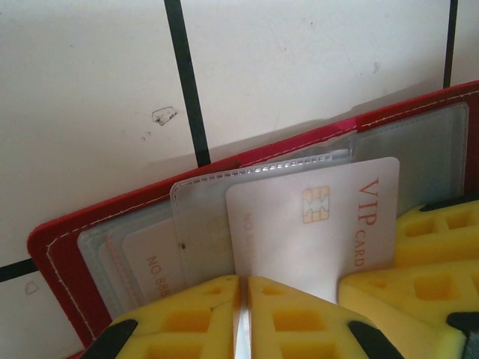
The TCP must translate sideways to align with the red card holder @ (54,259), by 4.7cm to the left.
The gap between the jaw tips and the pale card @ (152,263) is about 3.0cm.
